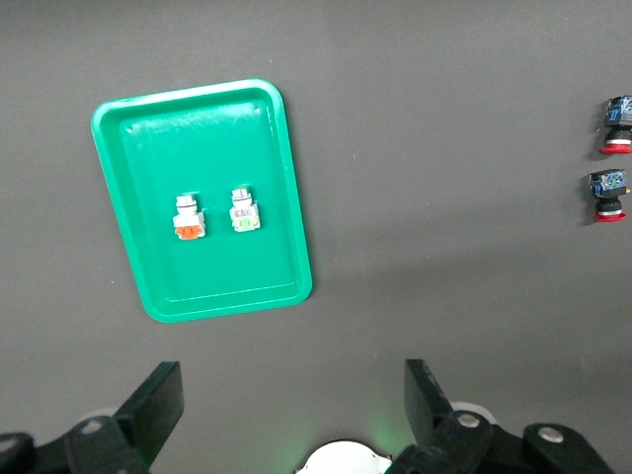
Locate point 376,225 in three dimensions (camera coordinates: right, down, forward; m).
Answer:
(0.089, -0.024, 0.593)

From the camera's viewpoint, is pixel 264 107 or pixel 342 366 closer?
pixel 264 107

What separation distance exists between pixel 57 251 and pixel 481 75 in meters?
0.69

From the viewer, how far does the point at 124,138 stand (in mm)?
548

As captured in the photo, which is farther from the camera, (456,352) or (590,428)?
(590,428)

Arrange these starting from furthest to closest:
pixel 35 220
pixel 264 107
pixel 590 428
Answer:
1. pixel 590 428
2. pixel 35 220
3. pixel 264 107

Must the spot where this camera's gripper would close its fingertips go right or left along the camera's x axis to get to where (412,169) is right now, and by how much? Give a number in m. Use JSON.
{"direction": "right", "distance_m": 0.150}

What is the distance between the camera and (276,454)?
708mm

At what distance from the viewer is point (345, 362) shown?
65.8 centimetres

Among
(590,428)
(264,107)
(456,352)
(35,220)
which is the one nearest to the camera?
(264,107)

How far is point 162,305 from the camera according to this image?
603mm

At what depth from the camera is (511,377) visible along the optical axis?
0.67m

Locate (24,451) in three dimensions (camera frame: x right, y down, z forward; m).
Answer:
(-0.075, 0.053, 0.097)

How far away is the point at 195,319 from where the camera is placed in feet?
1.97

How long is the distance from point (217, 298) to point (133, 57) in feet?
1.20

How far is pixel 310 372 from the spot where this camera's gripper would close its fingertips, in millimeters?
524

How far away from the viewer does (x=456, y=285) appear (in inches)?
24.55

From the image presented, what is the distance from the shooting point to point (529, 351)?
0.66 metres

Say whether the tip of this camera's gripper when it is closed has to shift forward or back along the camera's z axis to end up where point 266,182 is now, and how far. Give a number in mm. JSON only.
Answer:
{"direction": "forward", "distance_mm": 405}

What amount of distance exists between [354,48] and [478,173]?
0.844 ft

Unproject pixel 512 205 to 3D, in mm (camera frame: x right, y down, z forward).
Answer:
(299, -55, 591)

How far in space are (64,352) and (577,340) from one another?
2.874ft

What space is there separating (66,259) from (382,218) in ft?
1.63

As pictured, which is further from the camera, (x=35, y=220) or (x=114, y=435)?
(x=35, y=220)

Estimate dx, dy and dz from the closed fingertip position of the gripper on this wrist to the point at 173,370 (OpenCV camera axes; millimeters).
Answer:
(-44, -14, -21)

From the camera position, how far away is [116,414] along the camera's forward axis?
11.5 cm

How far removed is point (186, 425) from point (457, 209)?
1.967 ft
